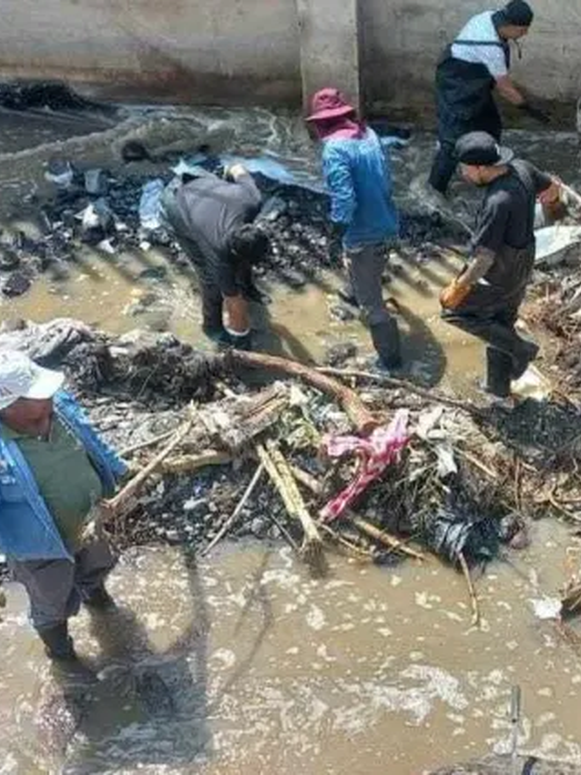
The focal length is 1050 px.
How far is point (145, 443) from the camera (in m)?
6.352
